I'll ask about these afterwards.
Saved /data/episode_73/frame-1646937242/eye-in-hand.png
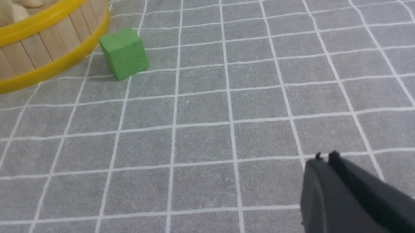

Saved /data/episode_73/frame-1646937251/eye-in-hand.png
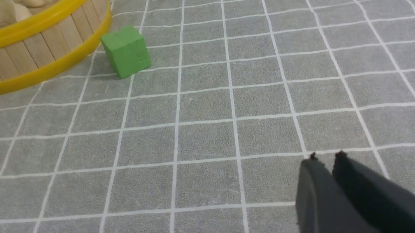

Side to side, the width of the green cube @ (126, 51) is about 3.9 centimetres.
